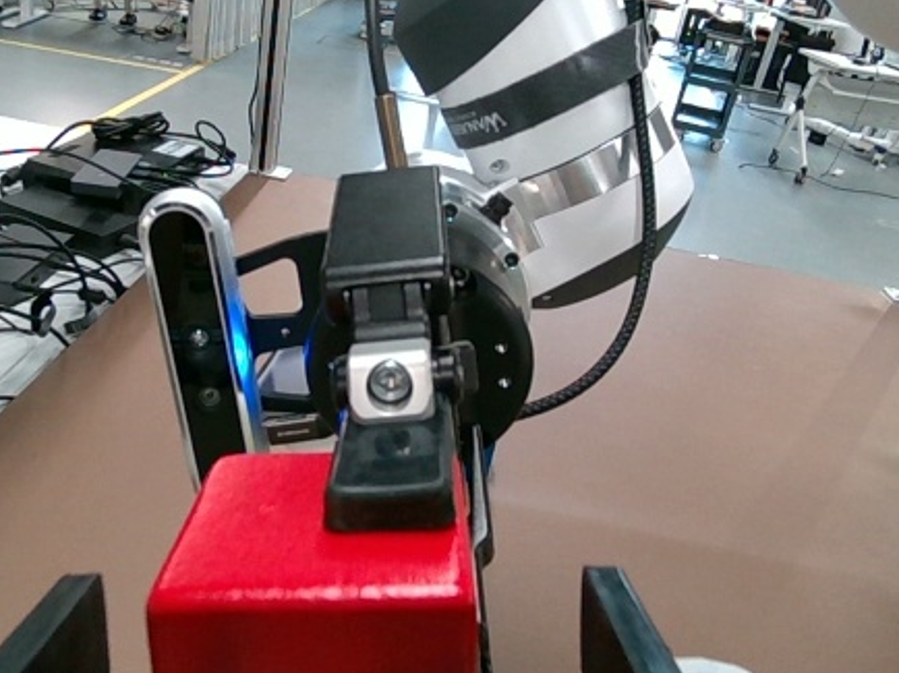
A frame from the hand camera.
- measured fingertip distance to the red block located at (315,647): 3 centimetres
